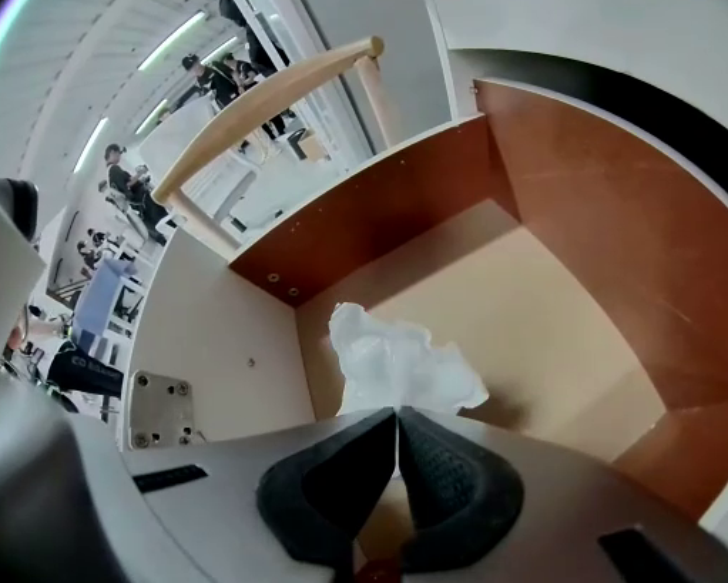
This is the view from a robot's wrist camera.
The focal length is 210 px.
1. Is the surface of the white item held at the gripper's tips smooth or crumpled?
Crumpled
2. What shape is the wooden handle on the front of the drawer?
A long bar with two posts
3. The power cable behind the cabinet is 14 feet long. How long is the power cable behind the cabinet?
The power cable behind the cabinet is 14 feet long.
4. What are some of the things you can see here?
Gripper, drawer, wooden handle, crumpled white item, people
5. Tell which is farther away: the crumpled white paper located at column 402, row 359 or pixel column 376, row 150.
pixel column 376, row 150
